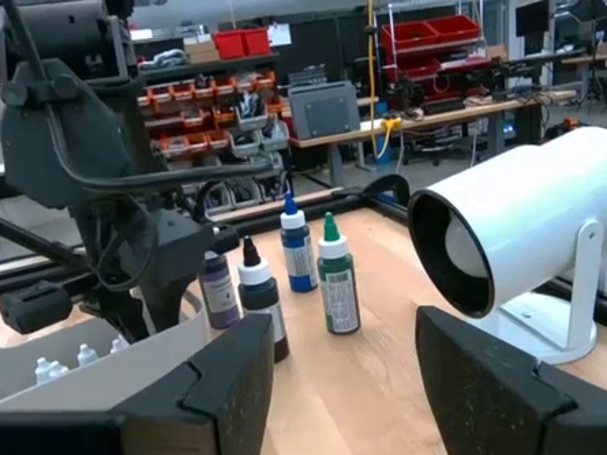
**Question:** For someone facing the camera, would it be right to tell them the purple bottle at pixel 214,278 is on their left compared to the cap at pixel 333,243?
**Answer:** no

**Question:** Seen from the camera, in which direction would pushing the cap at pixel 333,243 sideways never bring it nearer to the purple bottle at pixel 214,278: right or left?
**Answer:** right

